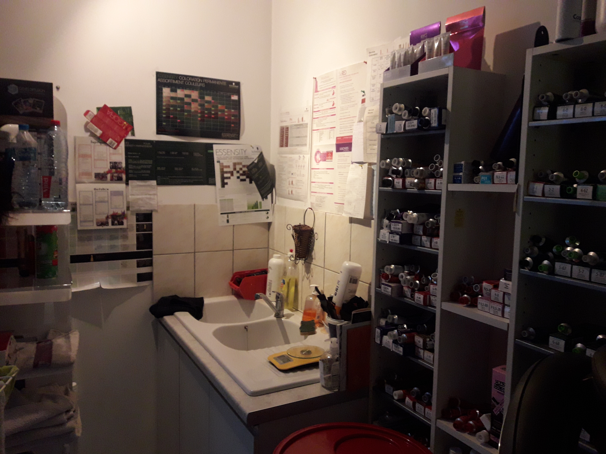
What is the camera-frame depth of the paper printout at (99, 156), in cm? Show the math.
Edge pixels: (74, 159), (124, 159)
Real size across the line of sight ≈ 22.8 cm
Apparent size = 124 − 74 = 50 px
Focal length ≈ 490 px
Distance from the camera = focal length × real size / apparent size = 490 × 22.8 / 50 = 223.4 cm
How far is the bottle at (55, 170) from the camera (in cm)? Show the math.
Edge pixels: (54, 120), (54, 209)
Real size across the line of sight ≈ 32.9 cm
Apparent size = 209 − 120 = 89 px
Distance from the camera = focal length × real size / apparent size = 490 × 32.9 / 89 = 181.1 cm
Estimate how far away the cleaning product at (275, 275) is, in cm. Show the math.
Edge pixels: (277, 254), (272, 301)
Real size across the line of sight ≈ 24.4 cm
Apparent size = √((277 − 272)² + (301 − 254)²) = 47 px
Distance from the camera = focal length × real size / apparent size = 490 × 24.4 / 47 = 254.4 cm
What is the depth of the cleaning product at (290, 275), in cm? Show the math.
Edge pixels: (292, 248), (287, 308)
Real size across the line of sight ≈ 29.1 cm
Apparent size = √((292 − 287)² + (308 − 248)²) = 60 px
Distance from the camera = focal length × real size / apparent size = 490 × 29.1 / 60 = 237.7 cm
